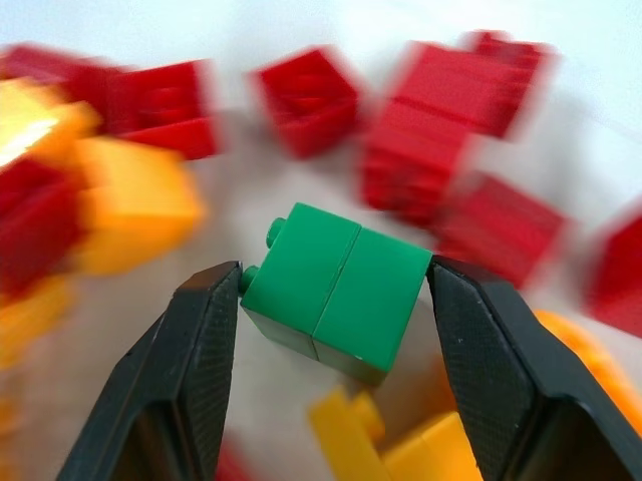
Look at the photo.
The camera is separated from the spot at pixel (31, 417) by 11.0cm.
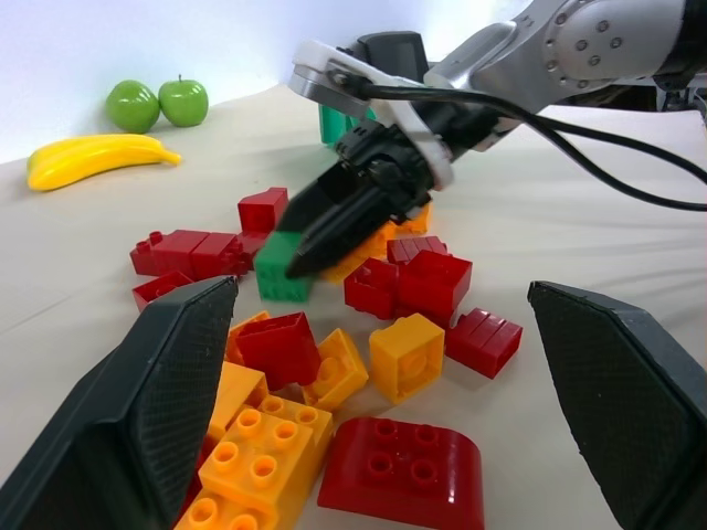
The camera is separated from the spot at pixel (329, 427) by 17.5cm.
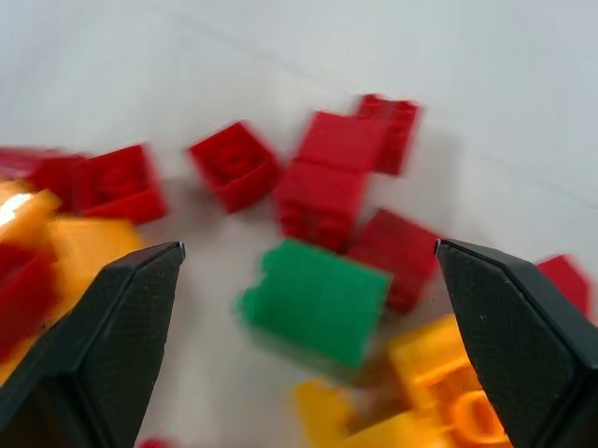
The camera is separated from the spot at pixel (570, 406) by 5.7cm.
